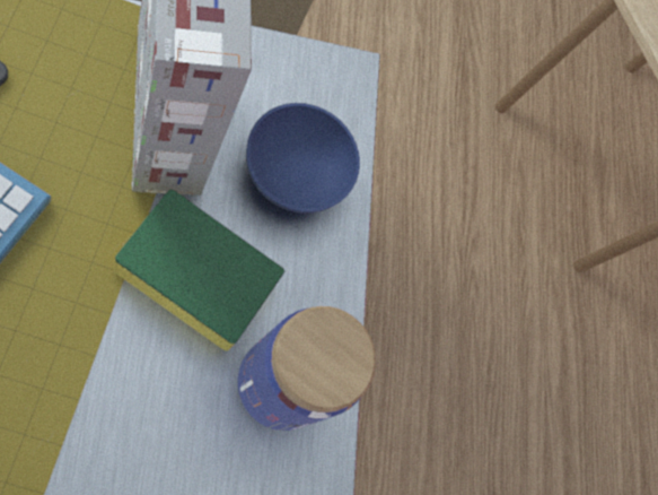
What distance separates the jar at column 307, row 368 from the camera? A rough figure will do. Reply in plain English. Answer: It's 0.54 metres away.
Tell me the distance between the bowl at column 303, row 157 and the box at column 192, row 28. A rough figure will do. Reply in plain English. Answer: roughly 0.25 metres
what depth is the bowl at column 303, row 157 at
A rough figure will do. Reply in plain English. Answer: I'd say 0.73 metres.
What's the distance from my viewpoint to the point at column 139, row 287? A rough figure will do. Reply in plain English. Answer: The camera is 0.65 metres from the point at column 139, row 287.
